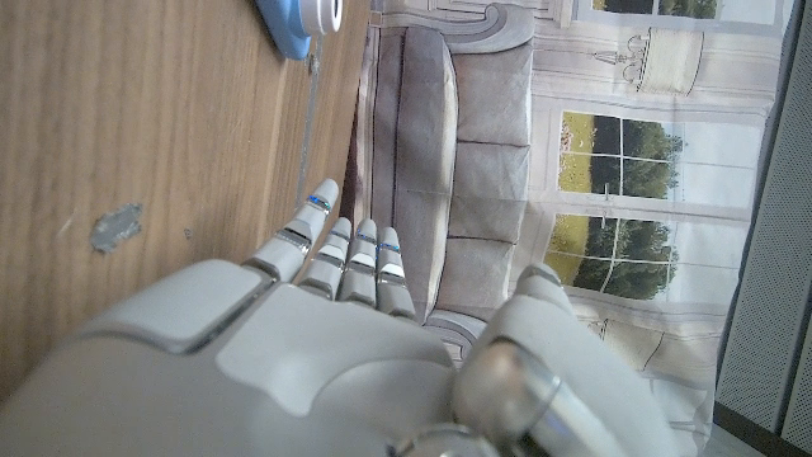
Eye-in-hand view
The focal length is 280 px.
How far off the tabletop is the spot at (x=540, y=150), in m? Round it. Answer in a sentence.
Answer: It's 0.38 m up.
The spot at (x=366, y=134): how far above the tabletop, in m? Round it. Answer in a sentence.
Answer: It's 0.03 m up.
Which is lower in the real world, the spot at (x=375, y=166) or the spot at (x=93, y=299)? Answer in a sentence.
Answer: The spot at (x=93, y=299) is lower.
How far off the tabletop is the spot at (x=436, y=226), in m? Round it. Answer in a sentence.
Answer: It's 0.21 m up.
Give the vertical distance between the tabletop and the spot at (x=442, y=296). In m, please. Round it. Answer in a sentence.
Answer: Its height is 0.25 m.
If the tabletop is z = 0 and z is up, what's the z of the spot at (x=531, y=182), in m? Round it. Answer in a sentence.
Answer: Its height is 0.37 m.
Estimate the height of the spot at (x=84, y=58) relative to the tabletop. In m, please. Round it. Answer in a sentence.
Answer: It's 0.00 m up.
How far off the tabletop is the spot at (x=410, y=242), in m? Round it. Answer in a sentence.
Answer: It's 0.16 m up.
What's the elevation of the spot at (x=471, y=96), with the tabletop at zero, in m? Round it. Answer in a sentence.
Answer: It's 0.23 m up.
